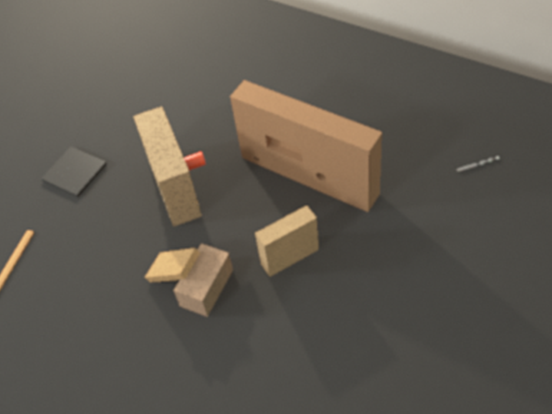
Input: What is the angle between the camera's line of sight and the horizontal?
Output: 54 deg
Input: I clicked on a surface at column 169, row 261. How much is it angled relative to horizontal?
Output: 37 deg
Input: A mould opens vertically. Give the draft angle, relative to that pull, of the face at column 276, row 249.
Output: 0 deg
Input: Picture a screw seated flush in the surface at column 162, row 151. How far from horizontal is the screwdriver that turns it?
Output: 90 deg
